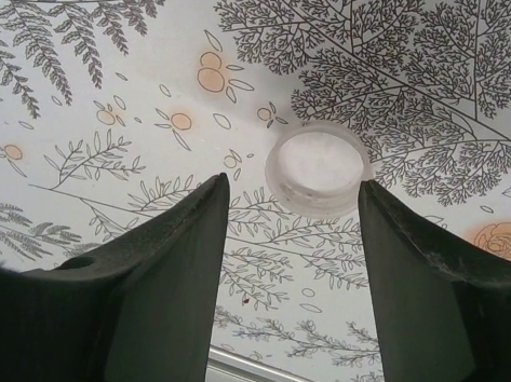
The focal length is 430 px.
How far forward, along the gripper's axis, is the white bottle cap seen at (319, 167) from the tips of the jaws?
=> 2.1 cm.
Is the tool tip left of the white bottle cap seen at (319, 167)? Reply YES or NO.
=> YES.
